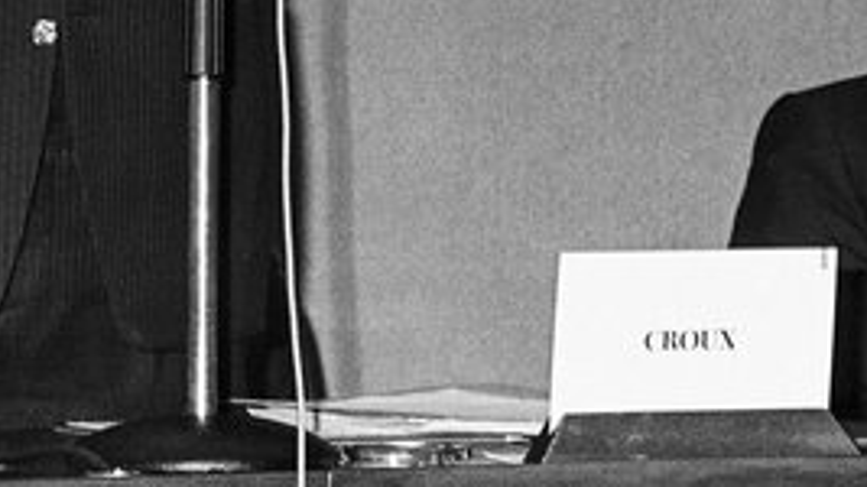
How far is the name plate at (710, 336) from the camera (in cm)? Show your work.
Endpoints: (550, 338), (835, 334)
True size ≈ 13.9 cm
Apparent size = √((835 − 550)² + (338 − 334)²) = 285 px
Focal length ≈ 8530 px
Depth = focal length × true size / apparent size = 8530 × 13.9 / 285 = 416.0 cm
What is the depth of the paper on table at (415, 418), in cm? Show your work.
Endpoints: (248, 411), (547, 411)
True size ≈ 15.9 cm
Apparent size = 547 − 248 = 299 px
Depth = focal length × true size / apparent size = 8530 × 15.9 / 299 = 453.6 cm
